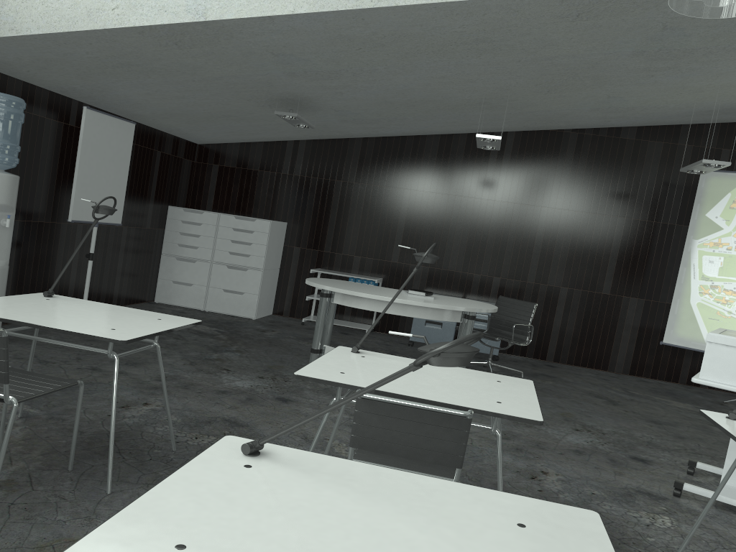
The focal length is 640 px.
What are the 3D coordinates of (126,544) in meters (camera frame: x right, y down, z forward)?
(-0.39, 0.44, 1.04)

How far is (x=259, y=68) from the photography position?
15.7ft

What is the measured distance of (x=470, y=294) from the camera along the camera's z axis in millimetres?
7525

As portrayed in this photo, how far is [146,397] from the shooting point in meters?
3.92

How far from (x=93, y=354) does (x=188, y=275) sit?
9.25 ft

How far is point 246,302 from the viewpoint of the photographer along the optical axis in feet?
24.3

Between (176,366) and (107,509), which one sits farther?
(176,366)

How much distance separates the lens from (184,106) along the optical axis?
6.00 metres

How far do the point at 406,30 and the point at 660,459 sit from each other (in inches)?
127

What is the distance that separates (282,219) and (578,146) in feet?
11.8

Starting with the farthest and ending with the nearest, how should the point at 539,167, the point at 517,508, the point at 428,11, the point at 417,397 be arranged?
the point at 539,167, the point at 428,11, the point at 417,397, the point at 517,508

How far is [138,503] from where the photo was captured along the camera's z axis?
1.18 metres

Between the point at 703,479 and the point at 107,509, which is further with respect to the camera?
the point at 703,479

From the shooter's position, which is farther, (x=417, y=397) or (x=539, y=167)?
(x=539, y=167)

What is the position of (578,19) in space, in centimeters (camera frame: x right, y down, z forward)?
(126, -154, 382)

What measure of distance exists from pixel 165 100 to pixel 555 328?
4833 mm

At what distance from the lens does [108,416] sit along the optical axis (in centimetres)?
350

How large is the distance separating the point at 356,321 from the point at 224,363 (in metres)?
2.89

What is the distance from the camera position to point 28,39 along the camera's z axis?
4078 mm

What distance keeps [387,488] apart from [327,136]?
6618 millimetres

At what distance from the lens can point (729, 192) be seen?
6254mm

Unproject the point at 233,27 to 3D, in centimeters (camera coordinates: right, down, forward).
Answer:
(-82, -152, 391)

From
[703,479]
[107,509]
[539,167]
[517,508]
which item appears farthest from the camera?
[539,167]
